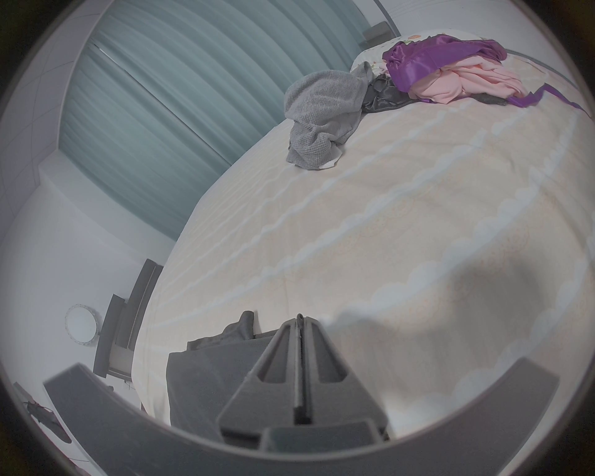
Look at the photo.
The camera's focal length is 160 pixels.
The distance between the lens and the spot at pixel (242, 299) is 19.1 cm.
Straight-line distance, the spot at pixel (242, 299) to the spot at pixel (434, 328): 19.6 cm.
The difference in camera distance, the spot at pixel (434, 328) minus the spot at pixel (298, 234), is -12.0 cm.
